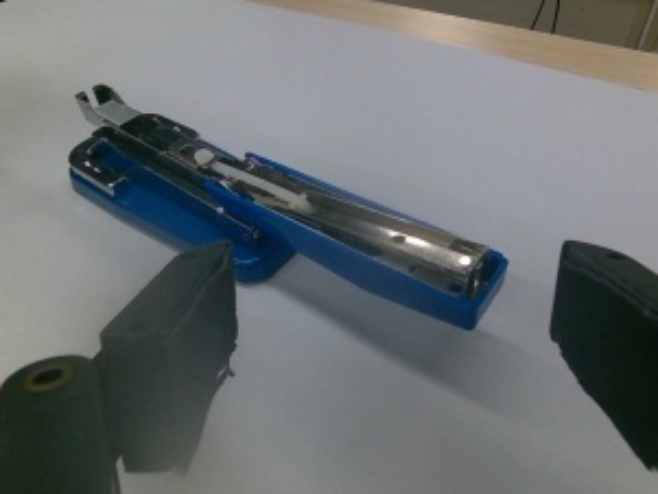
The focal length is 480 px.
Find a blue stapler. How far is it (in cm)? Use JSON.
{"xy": [200, 195], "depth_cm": 19.5}
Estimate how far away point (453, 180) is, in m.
0.224
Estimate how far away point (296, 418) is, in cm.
14.8
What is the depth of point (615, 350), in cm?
7.8
